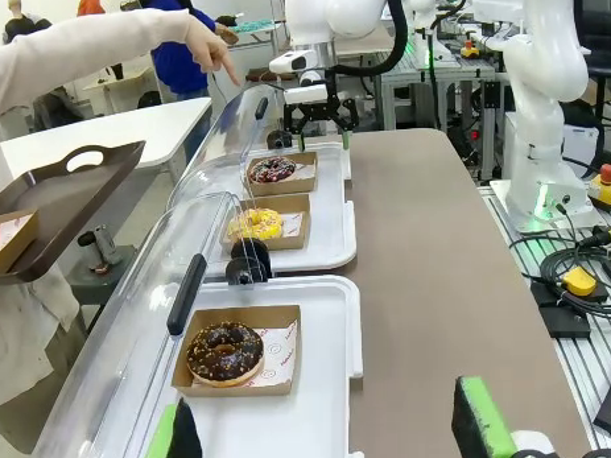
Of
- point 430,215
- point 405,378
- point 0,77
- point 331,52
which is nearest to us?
point 405,378

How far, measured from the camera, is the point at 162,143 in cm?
142.7

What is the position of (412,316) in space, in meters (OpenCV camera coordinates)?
(0.140, 0.112, 0.605)

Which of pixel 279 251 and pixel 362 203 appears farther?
pixel 362 203

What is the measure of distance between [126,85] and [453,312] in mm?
4022

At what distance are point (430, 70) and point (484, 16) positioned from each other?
29.36 inches

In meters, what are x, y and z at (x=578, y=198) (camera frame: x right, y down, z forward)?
(0.633, -0.078, 0.984)

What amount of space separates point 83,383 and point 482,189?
1059 millimetres

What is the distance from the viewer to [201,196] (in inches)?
22.62

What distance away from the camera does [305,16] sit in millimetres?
823

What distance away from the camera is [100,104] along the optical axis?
3.99 metres

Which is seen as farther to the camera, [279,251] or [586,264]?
[586,264]

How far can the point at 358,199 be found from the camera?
0.87 metres

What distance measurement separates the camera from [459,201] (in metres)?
0.83

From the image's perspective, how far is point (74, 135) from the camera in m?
1.67

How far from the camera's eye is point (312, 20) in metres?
0.82

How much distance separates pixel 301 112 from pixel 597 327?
26.79 inches

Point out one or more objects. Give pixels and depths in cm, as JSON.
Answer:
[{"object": "plain chocolate donut", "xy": [225, 350], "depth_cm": 54.8}]
